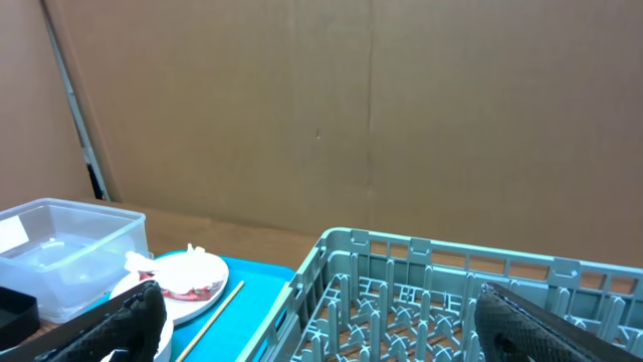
Tell me how far into the scene the spot at pixel (384, 49) sits, measured from the camera. Report lengths in cm. Answer in a sentence.
Answer:
The spot at pixel (384, 49) has a depth from the camera of 54.4 centimeters.
Which lies at a shorter distance from the camera: the spot at pixel (393, 30) or the spot at pixel (297, 234)? Answer in a sentence.
Answer:
Of the spot at pixel (393, 30) and the spot at pixel (297, 234), the one in front from the camera's view is the spot at pixel (393, 30).
The spot at pixel (475, 237): less than 110 centimeters from camera? Write 1 for yes and 0 for no.
Answer:
1
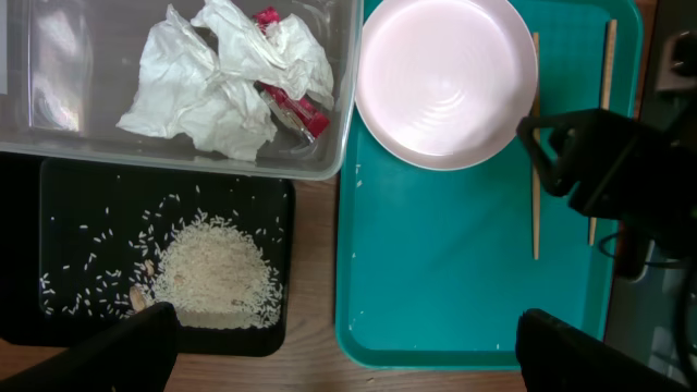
Tell me how far into the scene the spot at pixel (346, 203) sits, measured from the camera. Report lengths in cm. Answer in a sentence.
Answer:
The spot at pixel (346, 203) has a depth from the camera of 37.2 centimeters.
Which lies at a shorter distance from the camera: the spot at pixel (523, 216) or the spot at pixel (353, 57)? Answer in a sentence.
Answer:
Of the spot at pixel (523, 216) and the spot at pixel (353, 57), the one in front from the camera's view is the spot at pixel (353, 57).
The spot at pixel (575, 337): less than 5 centimeters from camera? Write 1 for yes and 0 for no.
Answer:
0
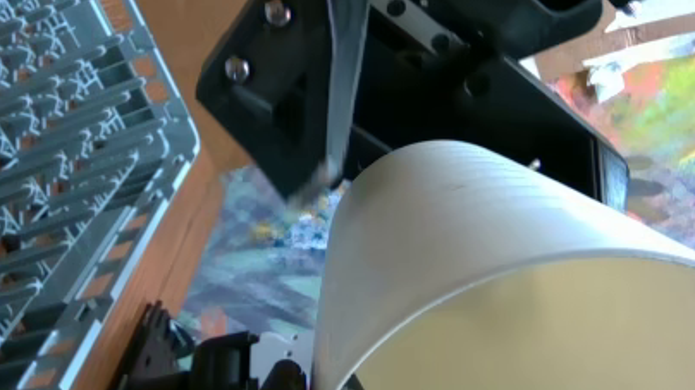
Tell me how far into the scene the spot at pixel (153, 342) sits, measured from the camera. Report lengths in cm. Answer in a sentence.
Answer:
The spot at pixel (153, 342) has a depth from the camera of 61.1 centimeters.
Which lies at a shorter distance from the camera: the spot at pixel (112, 330) or the spot at pixel (324, 9)? Answer in a sentence.
Answer:
Of the spot at pixel (112, 330) and the spot at pixel (324, 9), the one in front from the camera's view is the spot at pixel (324, 9).
The spot at pixel (152, 270): less than 40 centimeters from camera? Write 1 for yes and 0 for no.
Answer:
0
